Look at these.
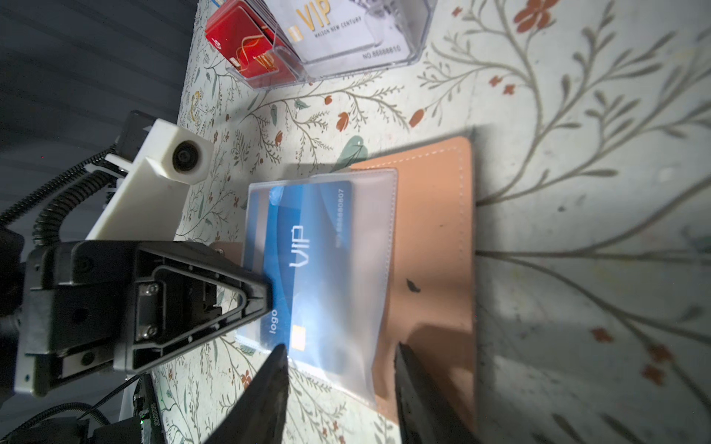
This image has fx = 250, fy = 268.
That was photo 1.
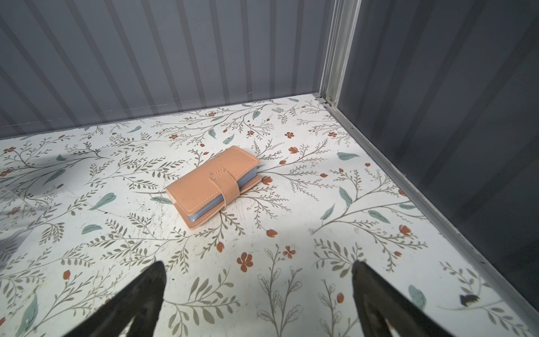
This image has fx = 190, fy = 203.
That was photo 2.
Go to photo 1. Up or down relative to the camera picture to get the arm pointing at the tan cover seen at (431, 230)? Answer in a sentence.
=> The answer is up.
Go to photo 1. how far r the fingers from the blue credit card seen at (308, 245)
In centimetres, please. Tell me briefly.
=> 5.2 cm from the fingertips.
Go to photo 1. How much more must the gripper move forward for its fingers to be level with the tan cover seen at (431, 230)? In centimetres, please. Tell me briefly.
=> Around 2.1 cm forward.
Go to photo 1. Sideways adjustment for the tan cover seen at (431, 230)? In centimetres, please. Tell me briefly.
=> Close to 3.5 cm to the right.
